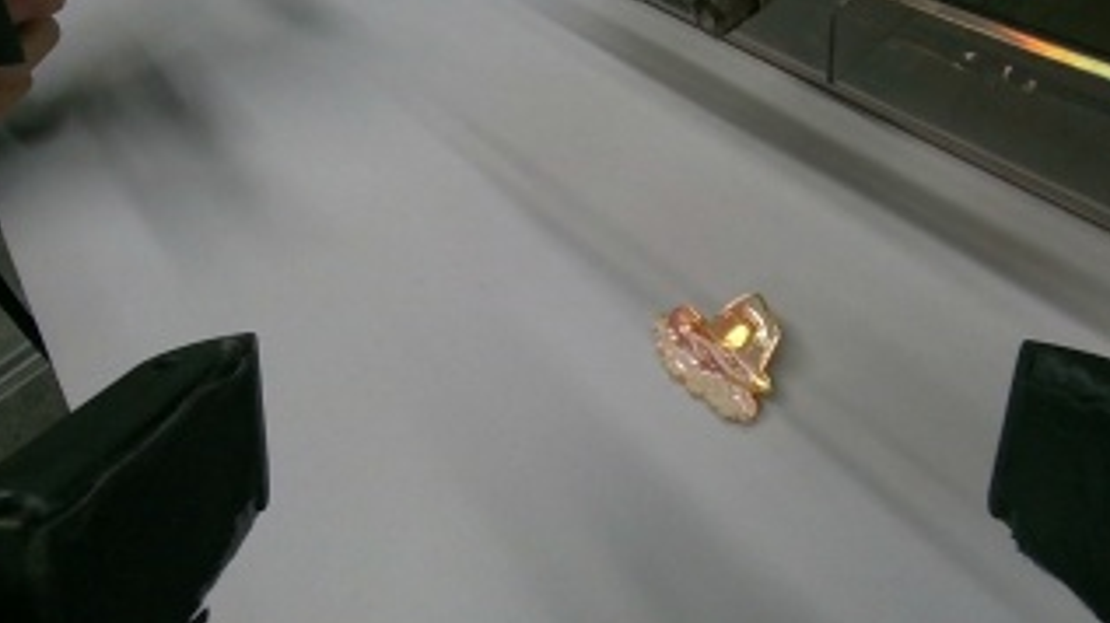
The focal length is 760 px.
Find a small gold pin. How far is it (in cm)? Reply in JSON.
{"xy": [716, 351], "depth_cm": 20.4}
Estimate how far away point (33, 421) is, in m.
1.260
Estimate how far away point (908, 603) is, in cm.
16.6
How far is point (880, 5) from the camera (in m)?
0.135
